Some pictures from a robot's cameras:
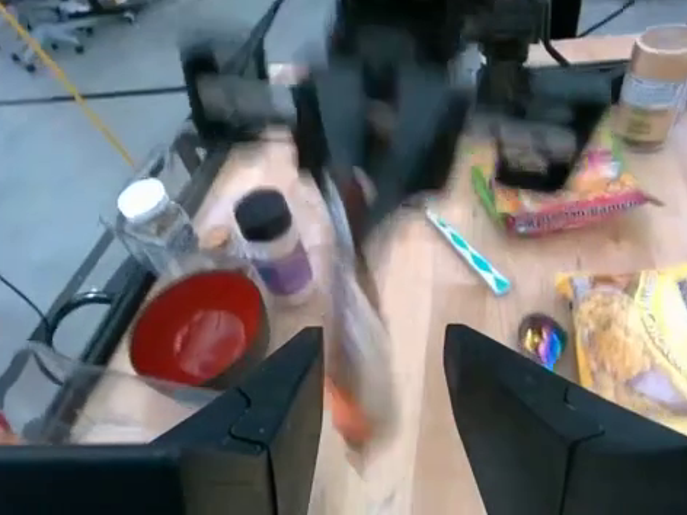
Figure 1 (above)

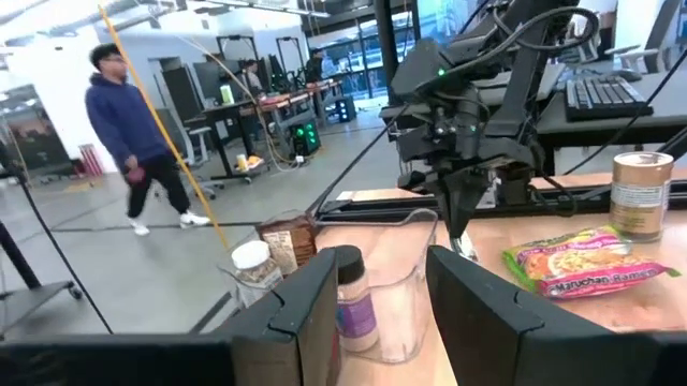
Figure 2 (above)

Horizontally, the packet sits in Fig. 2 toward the right.
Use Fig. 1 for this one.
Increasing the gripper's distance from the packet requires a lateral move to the left.
